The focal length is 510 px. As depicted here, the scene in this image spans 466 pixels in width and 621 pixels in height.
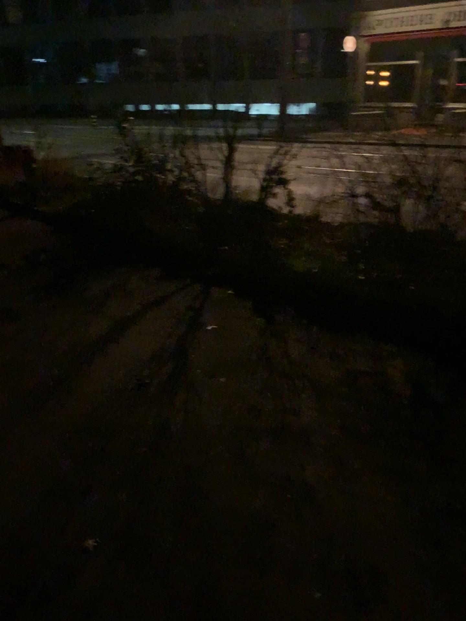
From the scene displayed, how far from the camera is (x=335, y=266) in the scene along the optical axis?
3848 millimetres

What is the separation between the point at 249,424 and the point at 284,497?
1.65 feet

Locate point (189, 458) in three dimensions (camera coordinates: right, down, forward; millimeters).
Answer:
(-183, 664, 2201)

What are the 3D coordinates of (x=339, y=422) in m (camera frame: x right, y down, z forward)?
(0.51, 0.56, 2.42)

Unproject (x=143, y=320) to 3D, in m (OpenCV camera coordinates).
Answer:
(-0.63, 0.12, 3.67)

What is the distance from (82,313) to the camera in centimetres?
385

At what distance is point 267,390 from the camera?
8.89ft

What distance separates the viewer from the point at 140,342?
3.33 m

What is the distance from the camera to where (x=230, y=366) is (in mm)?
2979

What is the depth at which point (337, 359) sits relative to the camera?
9.92ft

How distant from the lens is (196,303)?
3.96 metres

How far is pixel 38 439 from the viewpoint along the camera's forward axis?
2367mm

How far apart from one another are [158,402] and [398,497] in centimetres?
124

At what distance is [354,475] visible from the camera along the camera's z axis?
207cm
